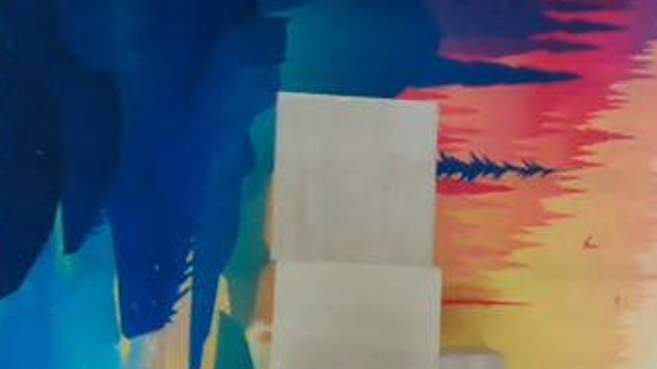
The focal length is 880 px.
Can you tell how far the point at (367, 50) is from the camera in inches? around 15.0 inches
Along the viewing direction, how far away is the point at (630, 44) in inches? around 15.2 inches
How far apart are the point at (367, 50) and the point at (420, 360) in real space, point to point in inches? around 5.4 inches
